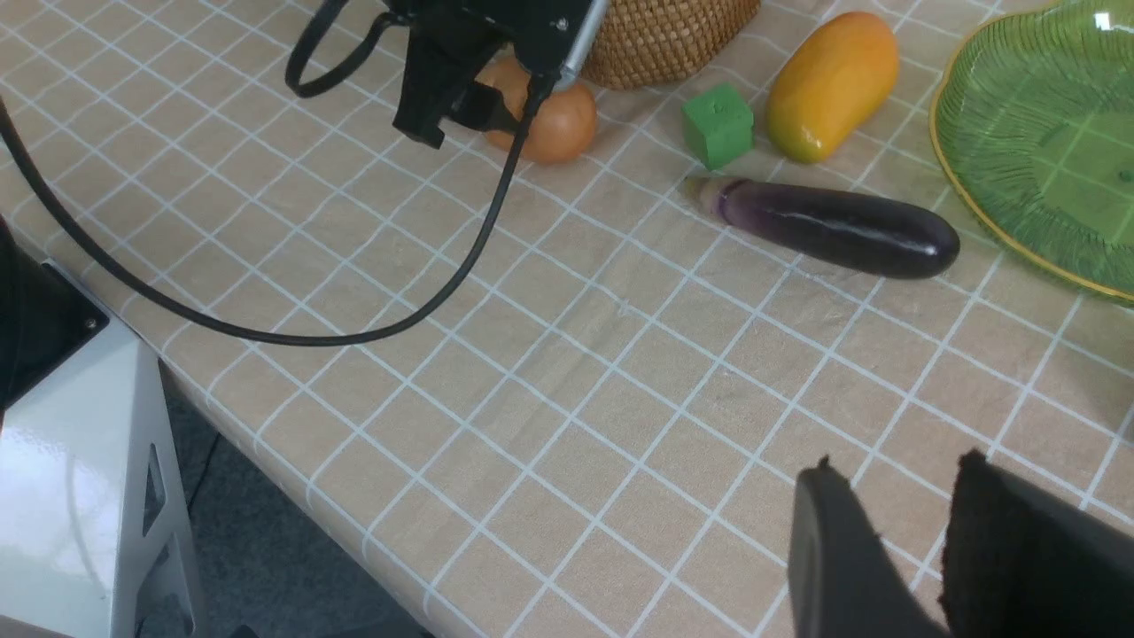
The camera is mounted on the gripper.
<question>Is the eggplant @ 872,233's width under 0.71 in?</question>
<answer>No</answer>
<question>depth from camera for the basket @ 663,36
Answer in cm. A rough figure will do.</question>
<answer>54 cm</answer>
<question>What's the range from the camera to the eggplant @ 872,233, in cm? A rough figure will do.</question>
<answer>46 cm</answer>
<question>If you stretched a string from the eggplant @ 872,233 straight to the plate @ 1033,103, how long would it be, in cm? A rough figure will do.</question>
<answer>18 cm</answer>
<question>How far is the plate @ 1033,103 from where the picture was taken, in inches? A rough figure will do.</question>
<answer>21 in</answer>
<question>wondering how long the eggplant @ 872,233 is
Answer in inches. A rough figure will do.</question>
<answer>7 in</answer>
